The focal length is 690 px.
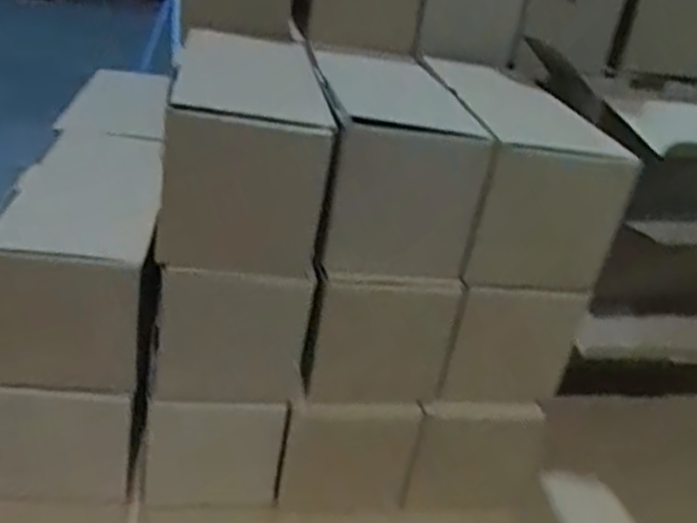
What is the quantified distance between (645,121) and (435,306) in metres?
0.24

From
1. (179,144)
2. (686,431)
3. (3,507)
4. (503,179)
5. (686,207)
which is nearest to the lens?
(179,144)

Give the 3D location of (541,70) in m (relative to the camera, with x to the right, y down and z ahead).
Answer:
(0.175, -0.174, 0.626)

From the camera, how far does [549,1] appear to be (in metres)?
0.61

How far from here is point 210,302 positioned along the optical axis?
0.42 metres

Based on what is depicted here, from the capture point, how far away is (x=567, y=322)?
47.3cm

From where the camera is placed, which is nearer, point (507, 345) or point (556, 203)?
point (556, 203)

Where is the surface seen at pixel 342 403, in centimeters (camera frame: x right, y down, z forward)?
(-0.4, 9.7, 47.4)

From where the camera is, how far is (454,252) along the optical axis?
45.1 centimetres

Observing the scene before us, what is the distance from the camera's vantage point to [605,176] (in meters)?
0.41

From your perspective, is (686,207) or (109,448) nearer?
(109,448)

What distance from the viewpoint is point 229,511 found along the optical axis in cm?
49.8

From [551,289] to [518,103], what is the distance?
0.19 m

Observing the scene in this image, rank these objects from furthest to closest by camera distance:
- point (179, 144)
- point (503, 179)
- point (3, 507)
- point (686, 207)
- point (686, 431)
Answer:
point (686, 431) > point (686, 207) > point (3, 507) > point (503, 179) > point (179, 144)

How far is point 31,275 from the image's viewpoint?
400 mm

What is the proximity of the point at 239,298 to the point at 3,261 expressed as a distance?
134 millimetres

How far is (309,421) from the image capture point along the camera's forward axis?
47.6 centimetres

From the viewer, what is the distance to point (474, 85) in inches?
22.24

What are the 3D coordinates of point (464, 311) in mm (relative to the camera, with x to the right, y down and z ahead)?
(76, 33, 454)

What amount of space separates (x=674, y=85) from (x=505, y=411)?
1.299 feet

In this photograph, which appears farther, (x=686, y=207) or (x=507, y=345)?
(x=686, y=207)

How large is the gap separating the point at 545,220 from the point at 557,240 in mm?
17
